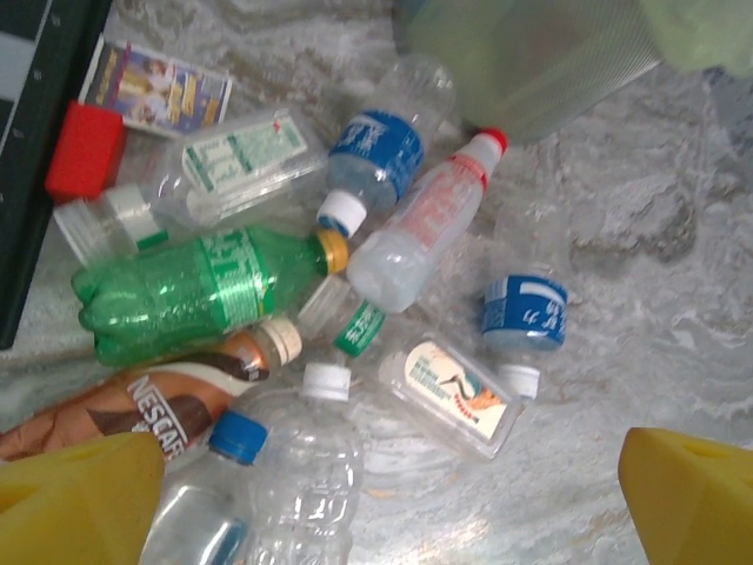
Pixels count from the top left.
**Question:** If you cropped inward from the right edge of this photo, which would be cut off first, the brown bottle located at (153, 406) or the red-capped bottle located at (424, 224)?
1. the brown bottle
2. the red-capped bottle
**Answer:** 2

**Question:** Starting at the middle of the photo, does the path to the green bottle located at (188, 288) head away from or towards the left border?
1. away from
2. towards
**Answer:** 2

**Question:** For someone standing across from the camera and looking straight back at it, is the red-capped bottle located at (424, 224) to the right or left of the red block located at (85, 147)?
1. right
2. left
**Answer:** 2

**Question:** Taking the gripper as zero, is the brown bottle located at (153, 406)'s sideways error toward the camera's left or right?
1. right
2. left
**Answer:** 2

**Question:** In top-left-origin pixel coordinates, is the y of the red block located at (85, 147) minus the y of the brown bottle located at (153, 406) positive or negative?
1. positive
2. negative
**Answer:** 2

